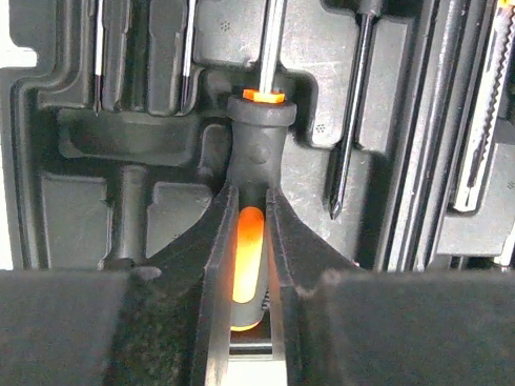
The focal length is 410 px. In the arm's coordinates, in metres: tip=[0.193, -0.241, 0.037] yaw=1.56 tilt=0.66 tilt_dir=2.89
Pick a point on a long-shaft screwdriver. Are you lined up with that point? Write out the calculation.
Long-shaft screwdriver: at (261, 140)
Spot straight below the gripper: (250, 196)
Offset right in the image ≈ 0.003 m
Offset up in the image ≈ 0.022 m
Image right, in the arm's axes = (cos(yaw), sin(yaw)) = (cos(1.56), sin(1.56)) = (0.011, 1.000)
Image up, in the arm's axes = (-sin(yaw), cos(yaw)) = (-1.000, 0.011)
Move = offset right · image right + offset up · image up = 0.003 · (0.011, 1.000) + 0.022 · (-1.000, 0.011) = (-0.022, 0.003) m
New position = tip + move = (0.193, -0.241) + (-0.022, 0.003) = (0.171, -0.238) m
Distance to move = √((-0.022)² + 0.003²) = 0.022 m
Lined up (within 0.02 m)? 0.022 ≥ 0.02, so no
